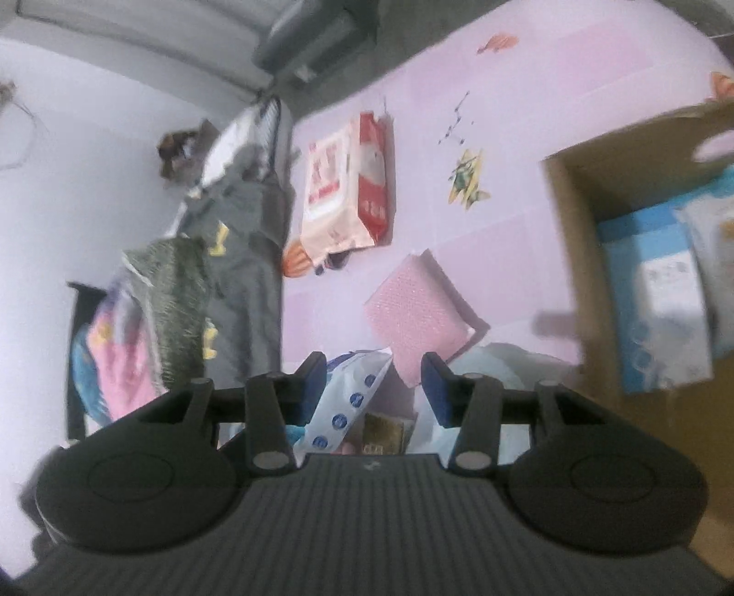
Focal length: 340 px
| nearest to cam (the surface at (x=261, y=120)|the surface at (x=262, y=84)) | the surface at (x=261, y=120) |
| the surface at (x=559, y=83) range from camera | 26.4 centimetres |
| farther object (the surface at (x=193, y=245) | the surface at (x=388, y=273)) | the surface at (x=193, y=245) |
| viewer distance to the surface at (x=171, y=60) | 192.8 centimetres |
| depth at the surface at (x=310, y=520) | 4.2 centimetres |
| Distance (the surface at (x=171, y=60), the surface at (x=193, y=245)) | 235.0 centimetres |
